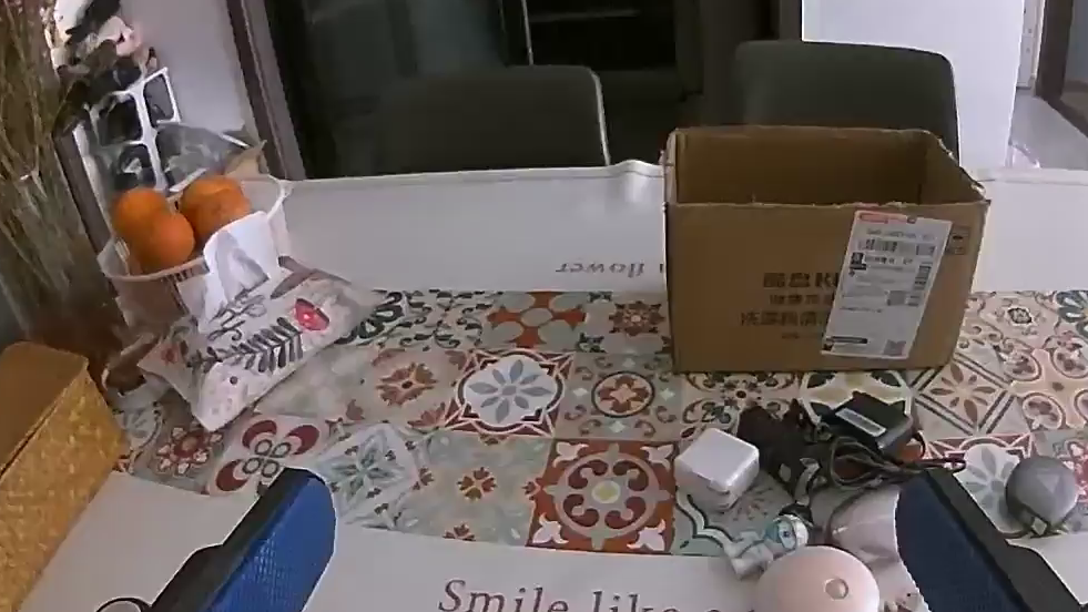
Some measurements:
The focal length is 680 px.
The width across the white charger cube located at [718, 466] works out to 0.05m.
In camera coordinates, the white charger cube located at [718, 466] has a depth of 0.43m.
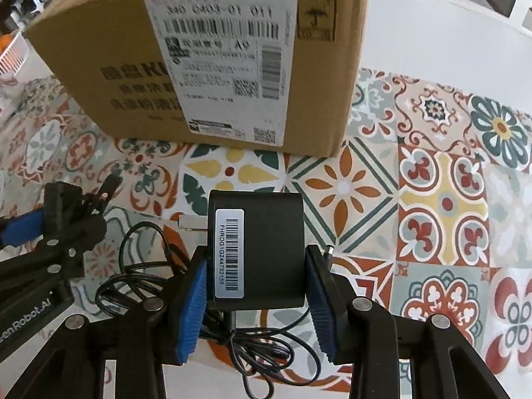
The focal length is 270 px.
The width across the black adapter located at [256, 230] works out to 0.04m.
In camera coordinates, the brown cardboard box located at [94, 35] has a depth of 0.13m.
